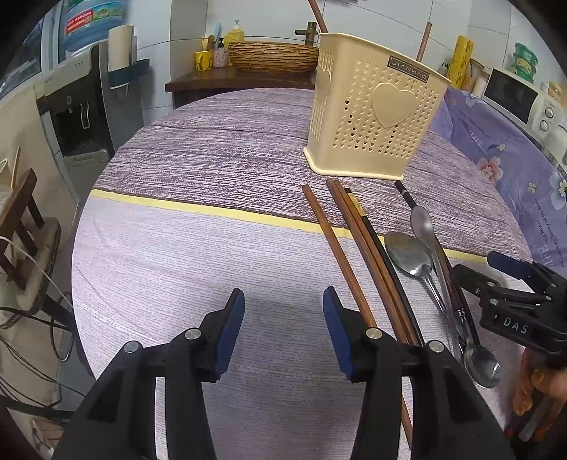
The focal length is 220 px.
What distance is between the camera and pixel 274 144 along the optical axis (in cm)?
26.6

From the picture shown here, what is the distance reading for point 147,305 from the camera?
0.122m

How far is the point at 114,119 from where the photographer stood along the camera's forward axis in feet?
1.710

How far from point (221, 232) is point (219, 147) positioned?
0.139 m

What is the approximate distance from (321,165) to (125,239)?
209 millimetres

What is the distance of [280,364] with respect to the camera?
0.113 metres

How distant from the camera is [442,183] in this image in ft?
0.911

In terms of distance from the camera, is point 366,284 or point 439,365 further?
point 366,284

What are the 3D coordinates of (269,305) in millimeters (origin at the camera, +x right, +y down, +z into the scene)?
(-9, 44, 136)

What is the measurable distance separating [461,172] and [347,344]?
0.471 meters

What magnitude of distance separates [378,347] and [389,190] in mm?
215

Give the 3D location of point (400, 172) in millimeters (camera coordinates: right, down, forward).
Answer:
(152, -85, 245)

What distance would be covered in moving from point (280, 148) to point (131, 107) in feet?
2.663

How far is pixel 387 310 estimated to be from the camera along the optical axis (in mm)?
140

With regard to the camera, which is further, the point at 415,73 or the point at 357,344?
the point at 415,73

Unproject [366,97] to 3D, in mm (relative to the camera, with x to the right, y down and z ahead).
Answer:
(77, -130, 160)

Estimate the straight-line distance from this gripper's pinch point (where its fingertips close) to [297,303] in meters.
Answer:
0.015

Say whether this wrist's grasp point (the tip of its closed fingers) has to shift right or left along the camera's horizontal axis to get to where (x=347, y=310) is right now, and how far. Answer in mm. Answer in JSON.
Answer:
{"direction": "right", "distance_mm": 29}

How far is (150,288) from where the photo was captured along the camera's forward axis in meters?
0.130

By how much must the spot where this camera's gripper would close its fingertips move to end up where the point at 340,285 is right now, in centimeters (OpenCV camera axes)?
(4.1, 0.0, 2.1)

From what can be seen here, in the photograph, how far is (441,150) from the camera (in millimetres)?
377

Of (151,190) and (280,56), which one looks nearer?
(151,190)

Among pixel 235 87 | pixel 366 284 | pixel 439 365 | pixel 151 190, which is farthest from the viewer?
pixel 235 87

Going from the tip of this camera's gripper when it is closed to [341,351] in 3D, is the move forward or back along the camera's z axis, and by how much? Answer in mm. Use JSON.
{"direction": "back", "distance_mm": 53}

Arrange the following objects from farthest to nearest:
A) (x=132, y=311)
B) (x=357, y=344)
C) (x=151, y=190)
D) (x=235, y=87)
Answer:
(x=235, y=87) > (x=151, y=190) > (x=132, y=311) > (x=357, y=344)

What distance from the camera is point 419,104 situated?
0.165 metres

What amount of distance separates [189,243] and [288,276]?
0.081 meters
